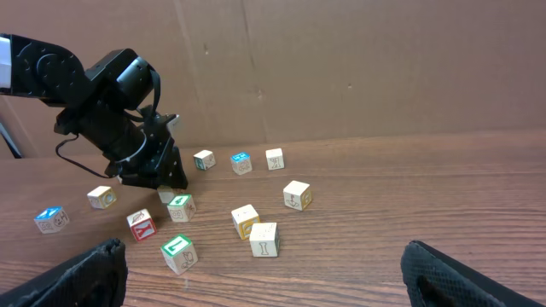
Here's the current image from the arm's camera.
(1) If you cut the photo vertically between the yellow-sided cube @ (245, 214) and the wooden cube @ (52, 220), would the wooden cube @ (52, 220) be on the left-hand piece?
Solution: Yes
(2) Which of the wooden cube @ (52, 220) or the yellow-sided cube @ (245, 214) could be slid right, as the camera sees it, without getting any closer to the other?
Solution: The yellow-sided cube
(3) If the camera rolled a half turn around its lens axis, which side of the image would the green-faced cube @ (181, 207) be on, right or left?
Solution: Right
